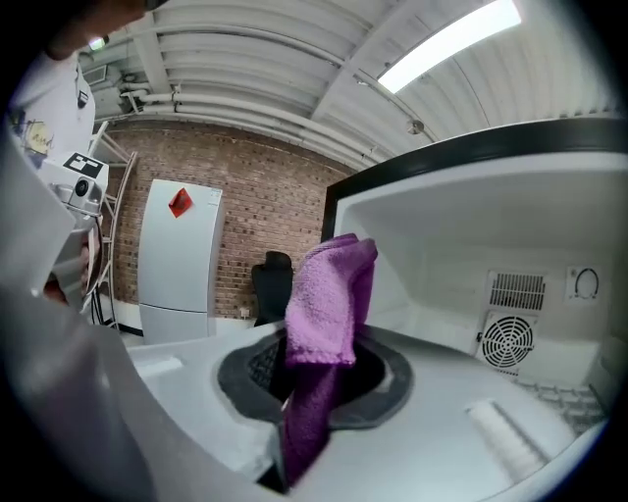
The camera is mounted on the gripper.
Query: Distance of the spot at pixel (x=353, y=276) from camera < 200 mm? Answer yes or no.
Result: Yes
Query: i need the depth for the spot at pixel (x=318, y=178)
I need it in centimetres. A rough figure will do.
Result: The camera is 174 cm from the spot at pixel (x=318, y=178).
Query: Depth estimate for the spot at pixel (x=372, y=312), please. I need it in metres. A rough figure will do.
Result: Roughly 0.17 m from the viewpoint.
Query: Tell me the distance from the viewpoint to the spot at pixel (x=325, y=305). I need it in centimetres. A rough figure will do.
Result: 8 cm or so.
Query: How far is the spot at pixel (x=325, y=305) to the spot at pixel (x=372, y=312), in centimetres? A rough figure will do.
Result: About 13 cm apart.
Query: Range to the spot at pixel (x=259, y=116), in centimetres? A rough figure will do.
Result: Roughly 115 cm from the viewpoint.
